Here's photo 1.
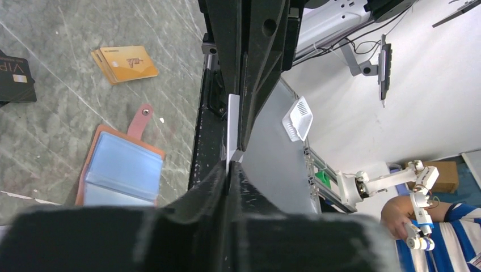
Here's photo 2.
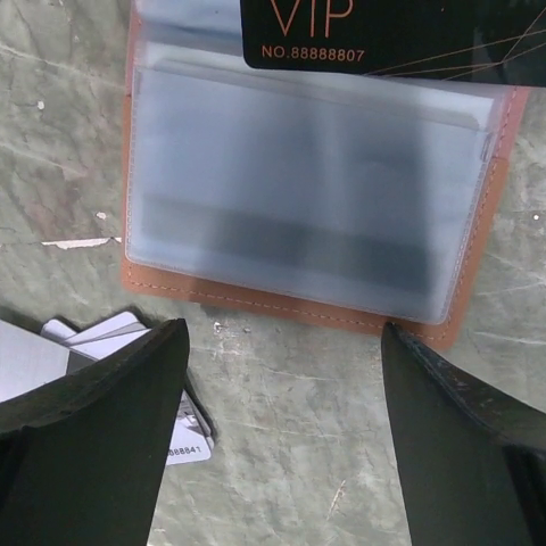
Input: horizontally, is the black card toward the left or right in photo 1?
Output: Left
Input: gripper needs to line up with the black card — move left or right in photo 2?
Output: Right
